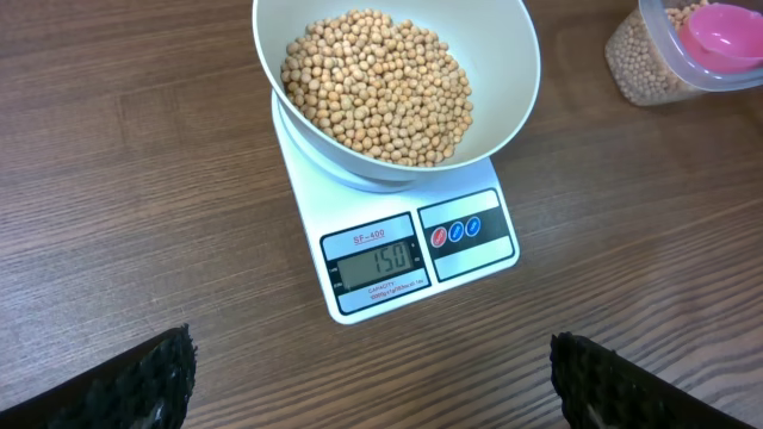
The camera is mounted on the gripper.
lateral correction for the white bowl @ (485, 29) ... Right.
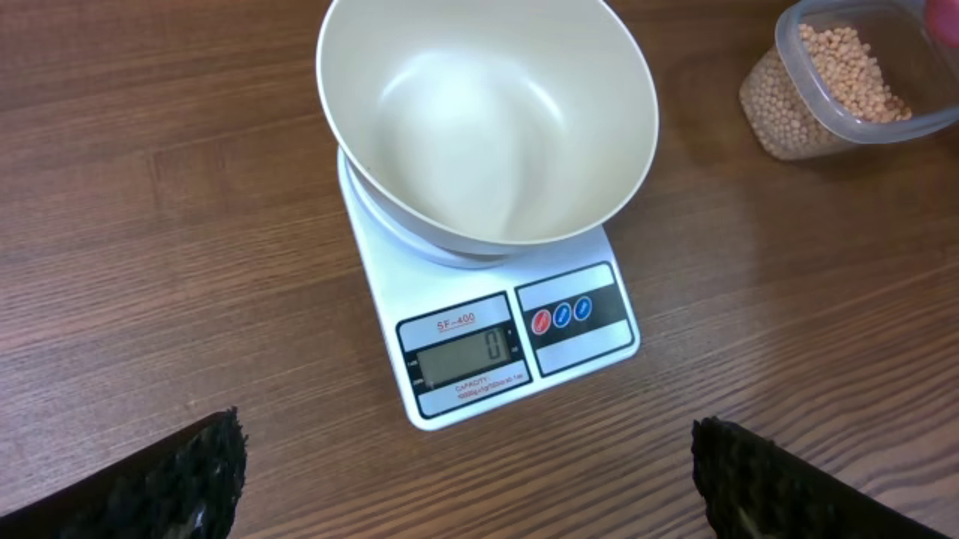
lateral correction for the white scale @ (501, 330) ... Right.
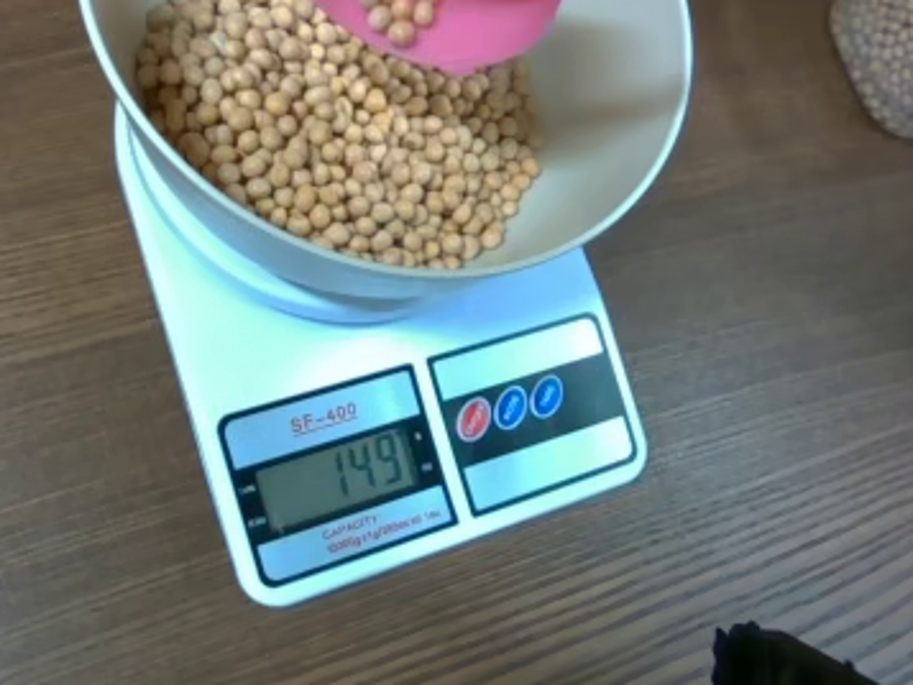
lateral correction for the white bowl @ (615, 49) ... Right.
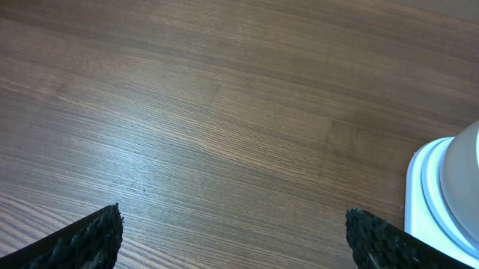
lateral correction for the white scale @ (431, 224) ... Right.
